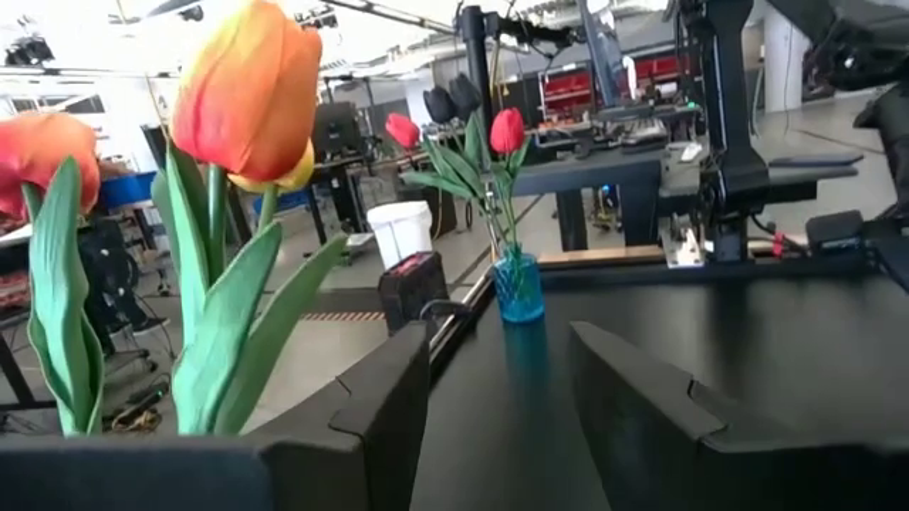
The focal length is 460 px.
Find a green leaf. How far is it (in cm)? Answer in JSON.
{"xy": [459, 190], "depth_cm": 60.2}
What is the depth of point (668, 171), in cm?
114.0
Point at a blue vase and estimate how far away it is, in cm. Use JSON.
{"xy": [516, 270], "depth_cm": 62.1}
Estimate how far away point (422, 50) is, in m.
5.313
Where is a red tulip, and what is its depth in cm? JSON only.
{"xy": [506, 139], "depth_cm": 46.9}
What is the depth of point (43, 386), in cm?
257.6
